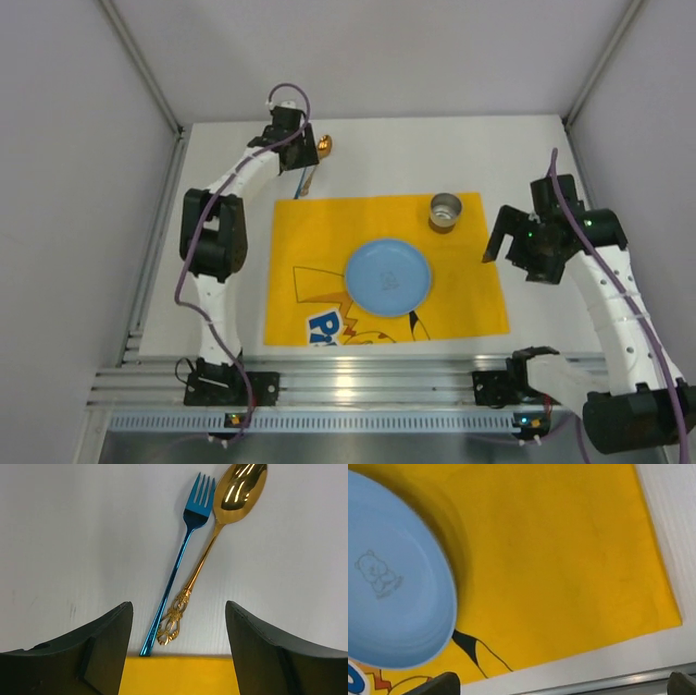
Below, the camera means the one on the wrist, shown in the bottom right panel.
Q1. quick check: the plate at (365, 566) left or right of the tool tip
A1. left

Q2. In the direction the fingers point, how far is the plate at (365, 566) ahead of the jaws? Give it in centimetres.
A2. 18.6

